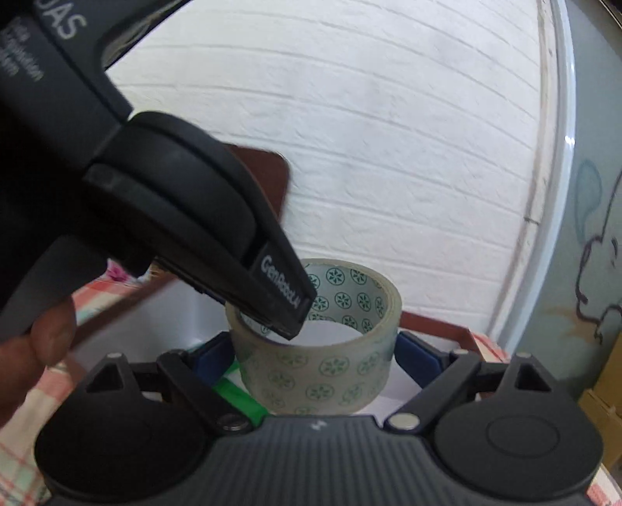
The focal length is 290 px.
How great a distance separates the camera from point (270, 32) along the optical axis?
0.335 meters

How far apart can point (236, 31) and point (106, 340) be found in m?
0.457

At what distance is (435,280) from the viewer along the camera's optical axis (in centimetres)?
49.5

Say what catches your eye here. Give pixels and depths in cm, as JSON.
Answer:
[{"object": "whole roll", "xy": [323, 370], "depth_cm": 9.7}]

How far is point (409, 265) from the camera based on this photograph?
480 millimetres

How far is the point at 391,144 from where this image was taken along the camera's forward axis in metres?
0.414

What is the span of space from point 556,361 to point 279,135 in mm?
916

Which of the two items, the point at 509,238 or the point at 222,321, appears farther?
the point at 509,238

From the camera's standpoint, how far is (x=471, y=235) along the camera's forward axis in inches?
18.74

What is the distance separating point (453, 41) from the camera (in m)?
0.358

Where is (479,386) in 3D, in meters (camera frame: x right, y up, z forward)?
(0.053, -0.038, 0.079)

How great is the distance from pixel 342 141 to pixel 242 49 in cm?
22.0

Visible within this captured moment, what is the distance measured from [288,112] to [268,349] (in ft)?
1.269

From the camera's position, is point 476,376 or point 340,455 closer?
point 340,455

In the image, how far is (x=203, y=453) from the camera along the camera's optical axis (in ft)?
0.147

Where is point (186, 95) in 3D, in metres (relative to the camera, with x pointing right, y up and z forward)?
(-0.204, 0.266, 0.353)

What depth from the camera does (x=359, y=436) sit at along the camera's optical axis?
5.2 cm

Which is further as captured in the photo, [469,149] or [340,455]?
[469,149]
